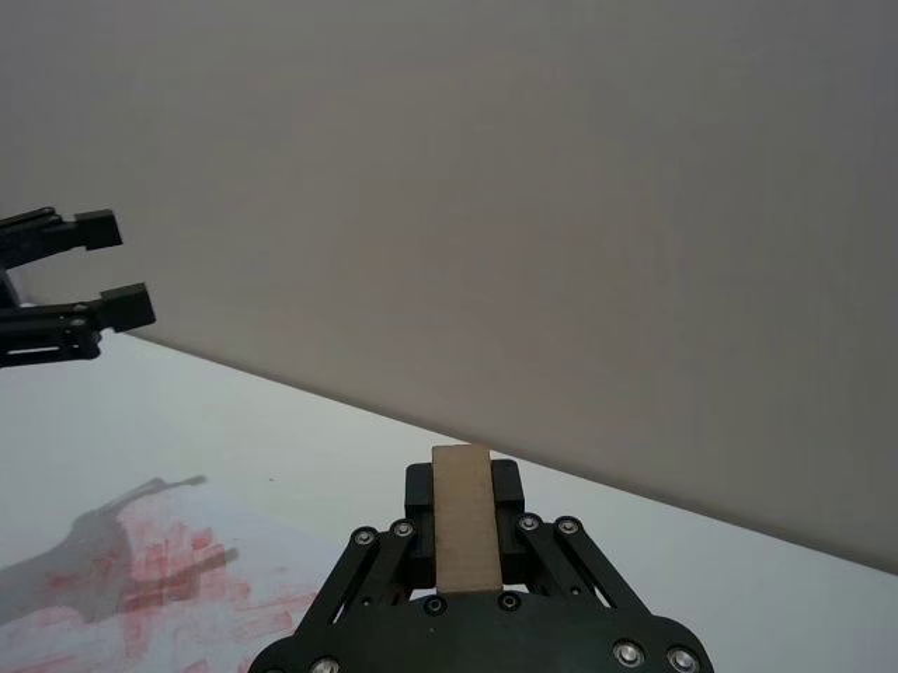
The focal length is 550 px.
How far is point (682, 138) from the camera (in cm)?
29.9
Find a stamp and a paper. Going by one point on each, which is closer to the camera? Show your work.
Stamp: at (463, 534), depth ≈ 14.5 cm
Paper: at (156, 596), depth ≈ 32.2 cm
Depths: 14.5 < 32.2
Answer: stamp
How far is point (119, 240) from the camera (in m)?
0.30
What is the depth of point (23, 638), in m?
0.30
